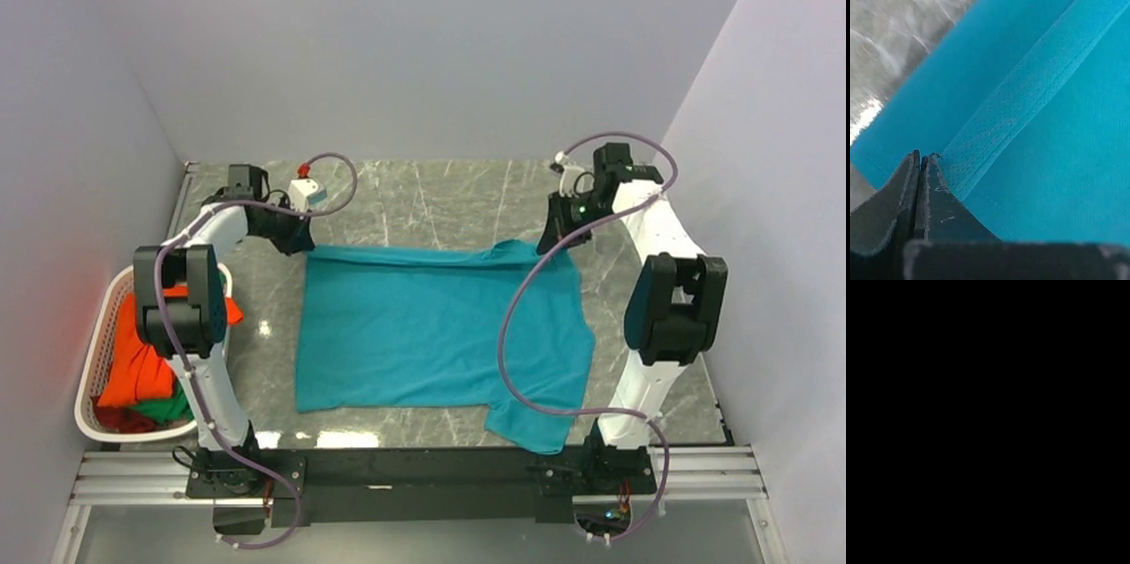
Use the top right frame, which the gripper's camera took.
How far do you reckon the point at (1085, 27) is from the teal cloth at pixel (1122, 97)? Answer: ~6.2 centimeters
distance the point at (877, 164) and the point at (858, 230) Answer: ~12.4 centimeters
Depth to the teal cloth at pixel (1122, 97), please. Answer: ~22.5 centimeters
